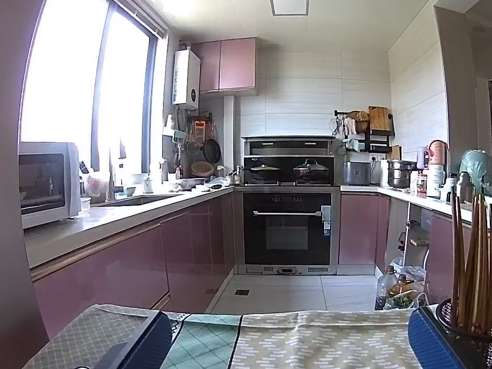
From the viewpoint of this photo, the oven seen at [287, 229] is 2.56 metres away.
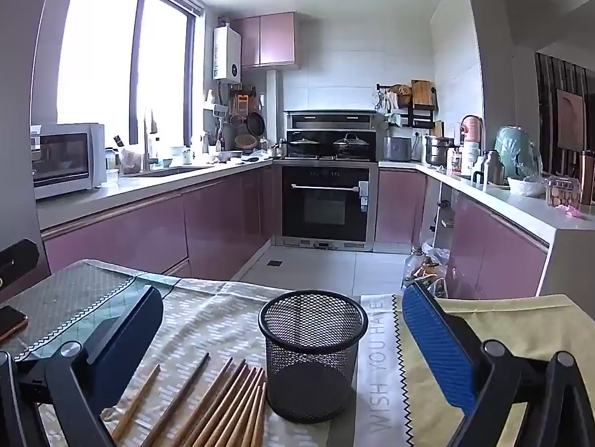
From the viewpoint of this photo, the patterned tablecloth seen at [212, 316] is 0.39 metres away.
